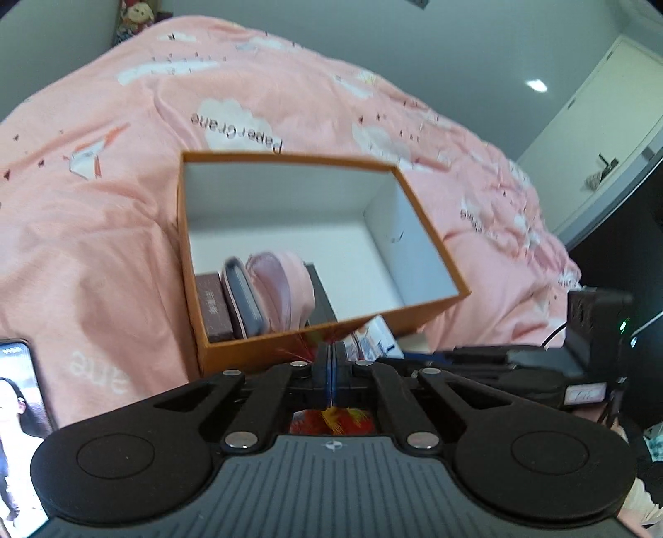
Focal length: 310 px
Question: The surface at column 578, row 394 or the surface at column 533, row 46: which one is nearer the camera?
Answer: surface at column 578, row 394

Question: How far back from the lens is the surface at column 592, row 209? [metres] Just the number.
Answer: 1.57

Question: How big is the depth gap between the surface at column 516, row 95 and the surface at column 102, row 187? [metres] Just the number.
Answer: 1.50

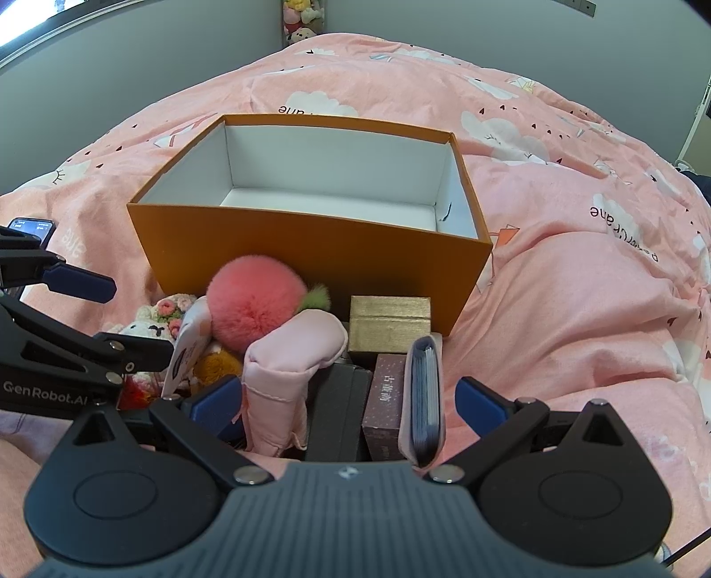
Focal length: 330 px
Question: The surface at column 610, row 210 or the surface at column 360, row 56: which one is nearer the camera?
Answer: surface at column 610, row 210

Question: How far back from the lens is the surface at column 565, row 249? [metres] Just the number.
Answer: 0.28

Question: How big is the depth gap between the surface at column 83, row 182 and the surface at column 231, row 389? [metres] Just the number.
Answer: 0.16

